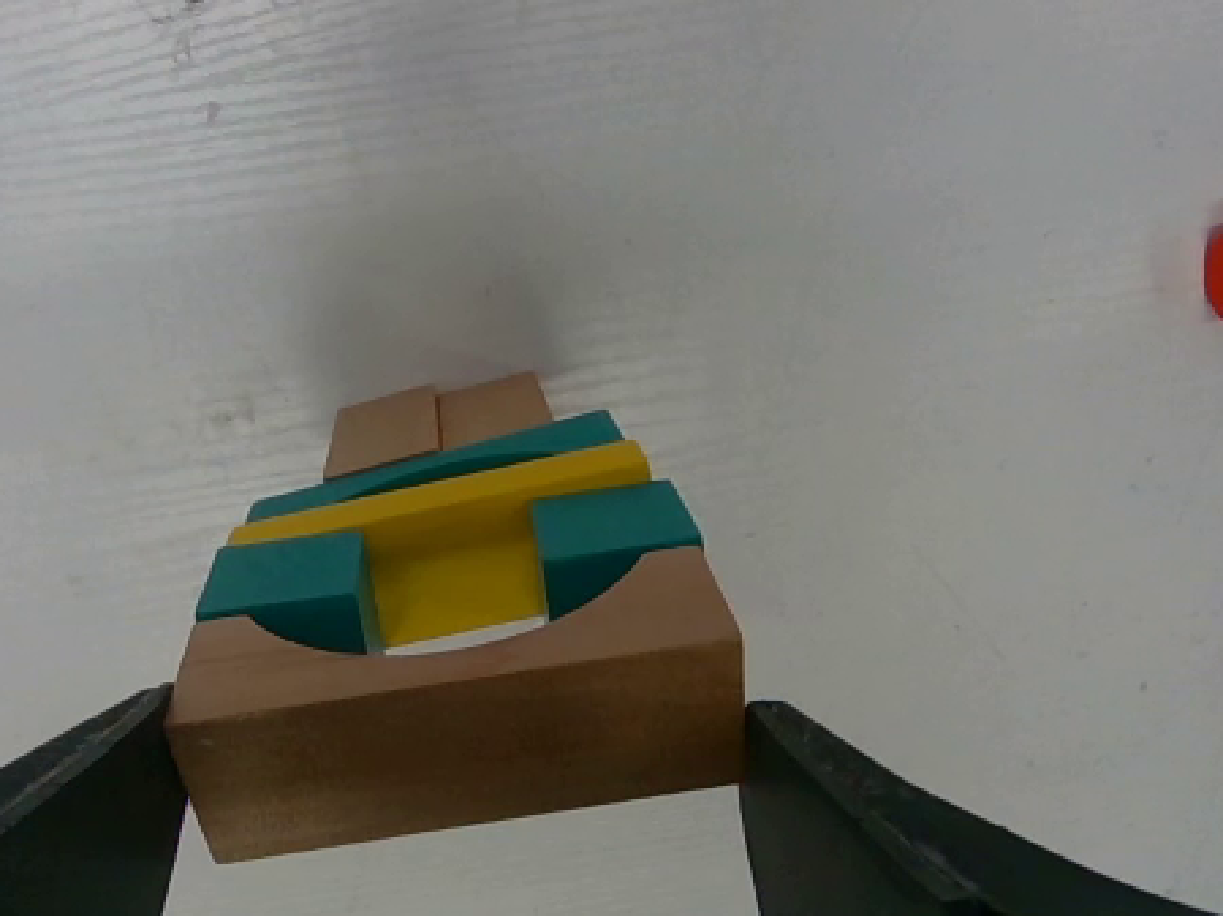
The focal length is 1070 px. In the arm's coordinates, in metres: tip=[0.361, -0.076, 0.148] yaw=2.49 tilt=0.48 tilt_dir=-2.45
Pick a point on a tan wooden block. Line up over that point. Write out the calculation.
Tan wooden block: pixel (615, 702)
Spot straight below the gripper: (466, 719)
Offset right in the picture ≈ 0.019 m
Offset up in the picture ≈ 0.008 m
Picture right, in the arm's axes = (cos(yaw), sin(yaw)) = (cos(2.49), sin(2.49)) = (-0.795, 0.606)
Picture up, in the arm's axes = (-sin(yaw), cos(yaw)) = (-0.606, -0.795)
Move = offset right × picture right + offset up × picture up = 0.019 × (-0.795, 0.606) + 0.008 × (-0.606, -0.795) = (-0.020, 0.005) m
Goal = tip + move = (0.361, -0.076) + (-0.020, 0.005) = (0.341, -0.071) m
Length of the move = √((-0.020)² + 0.005²) = 0.021 m
Already lined up (within 0.02 m)? 0.021 ≥ 0.02, so no
